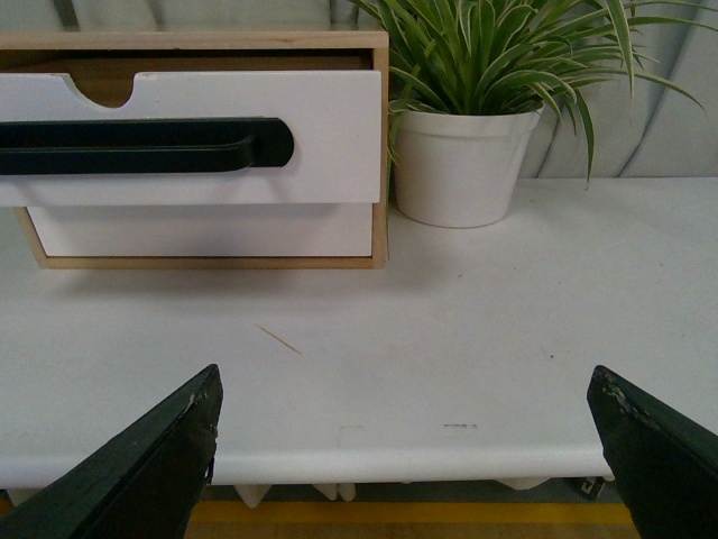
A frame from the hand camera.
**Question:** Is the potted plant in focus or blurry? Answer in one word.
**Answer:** Focused

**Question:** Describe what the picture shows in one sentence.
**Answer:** A wooden-framed unit with white drawers and a black handle sits beside a potted green plant on a white table, with two dark gripper fingers in the foreground.

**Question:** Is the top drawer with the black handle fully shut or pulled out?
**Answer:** Pulled partly out

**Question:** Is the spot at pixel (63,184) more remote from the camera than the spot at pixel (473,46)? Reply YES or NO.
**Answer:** NO

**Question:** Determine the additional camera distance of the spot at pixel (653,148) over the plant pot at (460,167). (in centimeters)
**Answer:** Around 16 centimetres, I think.

